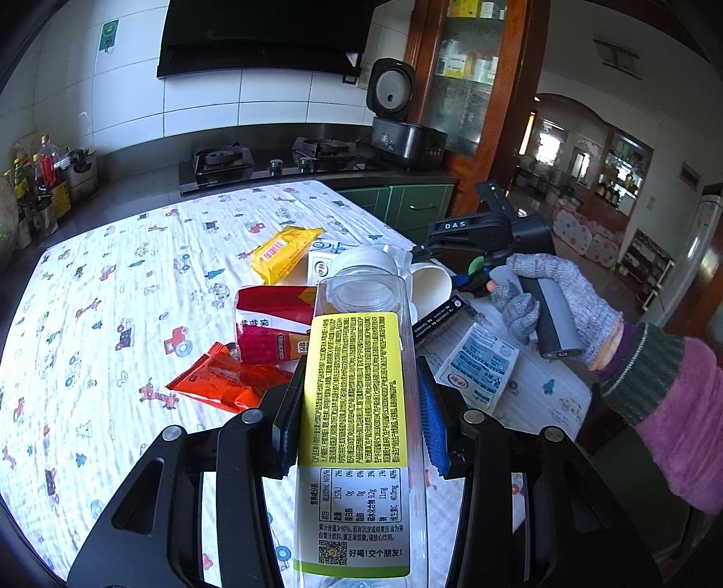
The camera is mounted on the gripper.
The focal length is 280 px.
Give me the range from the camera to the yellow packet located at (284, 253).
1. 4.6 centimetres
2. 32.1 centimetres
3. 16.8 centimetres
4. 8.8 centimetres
2
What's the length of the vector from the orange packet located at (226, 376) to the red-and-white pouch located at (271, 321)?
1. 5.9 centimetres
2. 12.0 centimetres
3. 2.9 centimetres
1
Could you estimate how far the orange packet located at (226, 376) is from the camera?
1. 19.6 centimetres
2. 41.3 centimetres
1
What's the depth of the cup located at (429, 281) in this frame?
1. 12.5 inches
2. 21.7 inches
1
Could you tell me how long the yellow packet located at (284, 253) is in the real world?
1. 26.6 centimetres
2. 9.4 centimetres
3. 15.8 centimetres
2
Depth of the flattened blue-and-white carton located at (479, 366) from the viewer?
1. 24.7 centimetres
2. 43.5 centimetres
1
